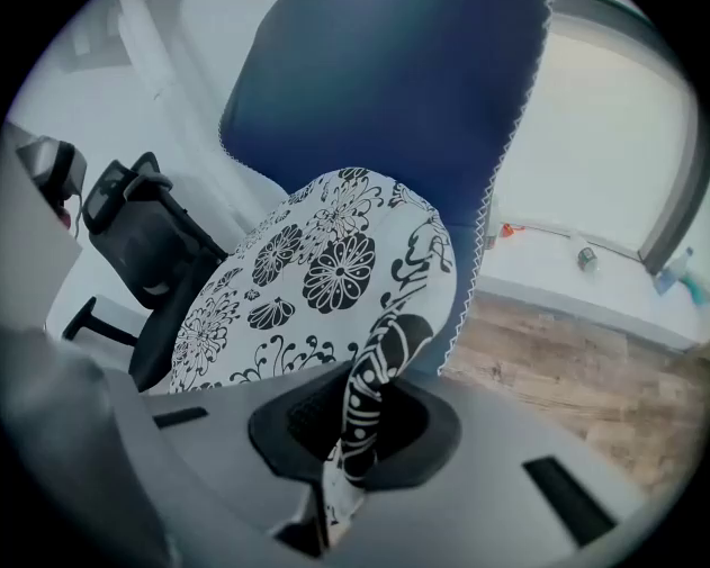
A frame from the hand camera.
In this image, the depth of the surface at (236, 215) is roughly 61.0 cm.
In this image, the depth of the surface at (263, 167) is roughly 26.9 cm.
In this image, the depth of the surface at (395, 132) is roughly 12.0 cm.
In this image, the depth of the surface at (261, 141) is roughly 21.1 cm.
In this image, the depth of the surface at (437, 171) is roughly 12.7 cm.
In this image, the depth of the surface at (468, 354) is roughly 48.5 cm.
